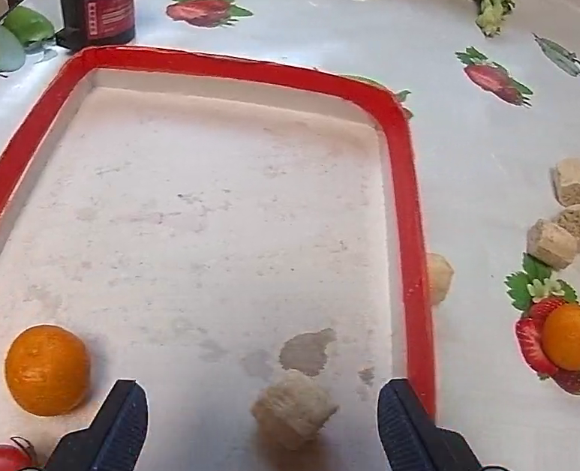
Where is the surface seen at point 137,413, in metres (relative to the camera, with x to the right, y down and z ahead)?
(-0.038, 0.044, 0.105)

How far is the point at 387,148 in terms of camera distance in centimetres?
27.4

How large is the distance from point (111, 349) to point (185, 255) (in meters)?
0.057

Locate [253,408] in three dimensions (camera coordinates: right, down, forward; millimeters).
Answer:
(-13, 63, 161)

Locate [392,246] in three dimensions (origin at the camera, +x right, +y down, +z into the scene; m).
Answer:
(0.053, 0.005, 0.234)

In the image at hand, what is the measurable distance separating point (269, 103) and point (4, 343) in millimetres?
209

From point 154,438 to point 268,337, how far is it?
2.58 inches

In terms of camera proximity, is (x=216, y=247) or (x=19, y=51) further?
(x=19, y=51)

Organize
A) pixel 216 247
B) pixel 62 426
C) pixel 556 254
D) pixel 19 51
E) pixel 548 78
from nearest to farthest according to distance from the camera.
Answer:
pixel 62 426 < pixel 216 247 < pixel 556 254 < pixel 19 51 < pixel 548 78

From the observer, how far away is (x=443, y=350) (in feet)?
0.684

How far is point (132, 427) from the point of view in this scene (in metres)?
0.101

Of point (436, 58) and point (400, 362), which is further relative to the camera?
point (436, 58)

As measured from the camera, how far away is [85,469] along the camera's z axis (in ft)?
0.245

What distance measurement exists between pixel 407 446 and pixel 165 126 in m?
0.229

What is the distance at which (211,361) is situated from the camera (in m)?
0.185

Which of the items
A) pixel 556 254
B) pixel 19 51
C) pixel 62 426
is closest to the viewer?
pixel 62 426

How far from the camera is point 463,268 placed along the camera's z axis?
241 mm

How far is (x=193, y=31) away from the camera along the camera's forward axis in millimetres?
344

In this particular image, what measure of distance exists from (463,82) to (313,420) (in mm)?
323

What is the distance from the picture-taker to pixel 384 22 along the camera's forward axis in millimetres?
411

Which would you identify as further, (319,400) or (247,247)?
(247,247)

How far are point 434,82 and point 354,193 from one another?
165 mm

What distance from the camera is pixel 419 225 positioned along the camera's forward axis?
0.705 ft
